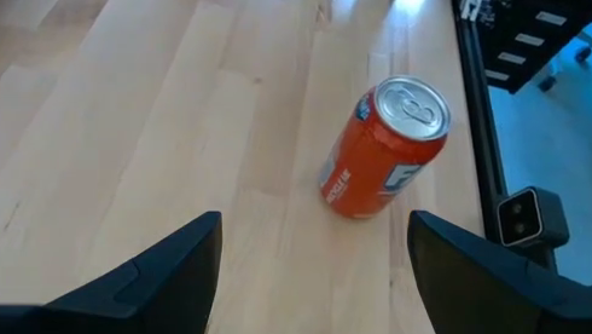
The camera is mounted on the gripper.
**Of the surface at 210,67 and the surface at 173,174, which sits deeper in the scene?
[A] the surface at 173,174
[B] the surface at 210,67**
B

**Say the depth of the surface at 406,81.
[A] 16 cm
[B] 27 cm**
B

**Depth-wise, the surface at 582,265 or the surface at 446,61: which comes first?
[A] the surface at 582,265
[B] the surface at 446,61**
B

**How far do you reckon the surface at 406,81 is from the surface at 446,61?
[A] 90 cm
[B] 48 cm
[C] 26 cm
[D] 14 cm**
C

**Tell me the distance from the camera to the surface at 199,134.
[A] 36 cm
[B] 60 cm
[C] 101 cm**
A

